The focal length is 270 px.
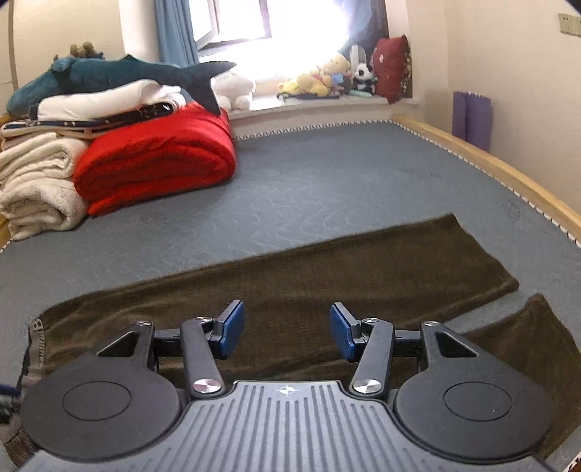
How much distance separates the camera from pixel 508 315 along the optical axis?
0.28 m

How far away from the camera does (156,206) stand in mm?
734

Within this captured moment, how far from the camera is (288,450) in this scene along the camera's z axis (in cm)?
3.9

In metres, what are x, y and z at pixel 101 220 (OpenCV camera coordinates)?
(-0.619, -0.073, 0.721)

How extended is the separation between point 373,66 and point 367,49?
8.35 inches

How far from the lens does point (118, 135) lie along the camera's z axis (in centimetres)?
67.2

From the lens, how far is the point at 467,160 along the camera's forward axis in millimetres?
765

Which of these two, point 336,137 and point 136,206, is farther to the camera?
point 336,137

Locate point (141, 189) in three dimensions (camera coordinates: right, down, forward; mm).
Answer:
(-470, -167, 742)

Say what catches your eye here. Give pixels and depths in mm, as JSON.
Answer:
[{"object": "grey quilted mattress", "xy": [309, 189], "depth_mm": 687}, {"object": "folded red blanket", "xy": [156, 160], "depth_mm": 693}]

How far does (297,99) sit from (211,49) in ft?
2.77

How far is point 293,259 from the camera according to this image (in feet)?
1.47

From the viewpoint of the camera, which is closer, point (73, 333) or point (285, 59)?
point (73, 333)

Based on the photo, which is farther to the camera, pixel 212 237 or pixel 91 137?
pixel 91 137

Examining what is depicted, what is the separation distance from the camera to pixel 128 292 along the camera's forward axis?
0.40 m

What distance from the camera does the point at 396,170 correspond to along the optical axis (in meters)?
0.73

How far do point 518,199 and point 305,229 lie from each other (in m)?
0.59

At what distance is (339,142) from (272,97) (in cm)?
67.5
